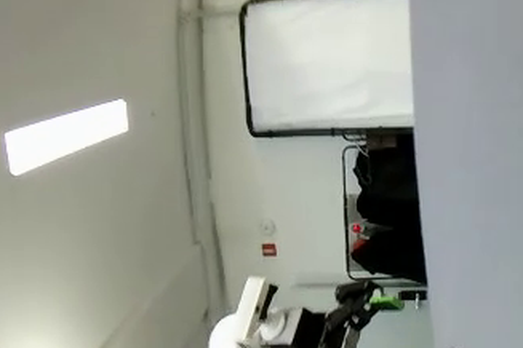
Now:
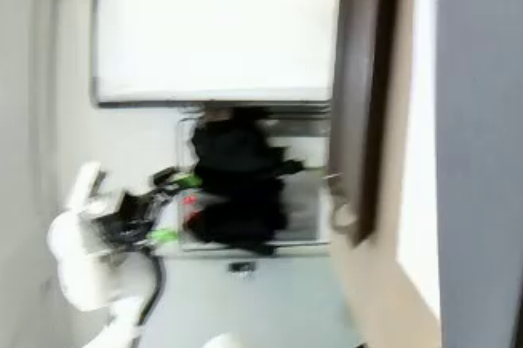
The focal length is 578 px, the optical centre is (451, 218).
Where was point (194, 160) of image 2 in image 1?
[358, 189]
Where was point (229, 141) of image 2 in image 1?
[393, 170]
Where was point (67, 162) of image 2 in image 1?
[225, 190]
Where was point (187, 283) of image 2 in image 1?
hidden
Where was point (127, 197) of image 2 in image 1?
[305, 314]
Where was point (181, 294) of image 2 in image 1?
hidden
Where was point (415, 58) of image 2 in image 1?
out of view
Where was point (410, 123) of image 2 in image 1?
out of view
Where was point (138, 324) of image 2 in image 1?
out of view
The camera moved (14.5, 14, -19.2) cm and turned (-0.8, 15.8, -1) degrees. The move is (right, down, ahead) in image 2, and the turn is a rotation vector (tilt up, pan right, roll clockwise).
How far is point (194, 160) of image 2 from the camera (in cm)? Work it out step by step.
In image 1: (358, 189)
Lens distortion: too large to triangulate
Depth ≈ 407.8 cm
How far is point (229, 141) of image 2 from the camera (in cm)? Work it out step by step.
In image 1: (393, 170)
Lens distortion: too large to triangulate
Depth ≈ 396.3 cm
